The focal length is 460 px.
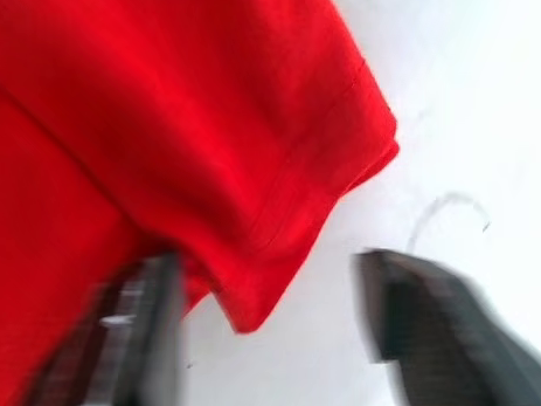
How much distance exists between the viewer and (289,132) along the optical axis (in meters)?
0.100

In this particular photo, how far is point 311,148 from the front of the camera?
0.103 meters

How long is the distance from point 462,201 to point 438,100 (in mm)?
34

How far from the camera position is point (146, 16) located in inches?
3.13

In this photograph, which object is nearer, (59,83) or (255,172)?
(59,83)

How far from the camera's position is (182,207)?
91 mm

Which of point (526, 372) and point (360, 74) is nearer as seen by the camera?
point (526, 372)

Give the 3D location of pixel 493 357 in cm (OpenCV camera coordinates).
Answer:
(3.1, 2.2, 6.6)

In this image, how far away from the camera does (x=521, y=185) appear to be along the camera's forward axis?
15.8 centimetres

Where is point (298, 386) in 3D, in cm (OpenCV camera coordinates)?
(0.8, 5.2, 12.9)

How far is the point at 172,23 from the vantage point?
8.3 cm

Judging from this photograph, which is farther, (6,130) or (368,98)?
(368,98)

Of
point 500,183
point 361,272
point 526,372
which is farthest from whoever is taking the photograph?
point 500,183

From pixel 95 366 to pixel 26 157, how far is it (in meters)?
0.042

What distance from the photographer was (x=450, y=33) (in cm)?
13.1

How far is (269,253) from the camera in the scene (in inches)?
4.06

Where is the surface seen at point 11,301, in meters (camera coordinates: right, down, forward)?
(-0.049, 0.019, 0.082)

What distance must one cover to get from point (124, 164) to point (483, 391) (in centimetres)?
6.9

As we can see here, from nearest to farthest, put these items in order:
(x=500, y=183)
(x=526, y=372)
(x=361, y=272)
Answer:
(x=526, y=372), (x=361, y=272), (x=500, y=183)

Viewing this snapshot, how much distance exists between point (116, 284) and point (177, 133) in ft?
0.096

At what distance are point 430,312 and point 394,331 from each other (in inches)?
0.62

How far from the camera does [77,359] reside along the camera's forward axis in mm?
60
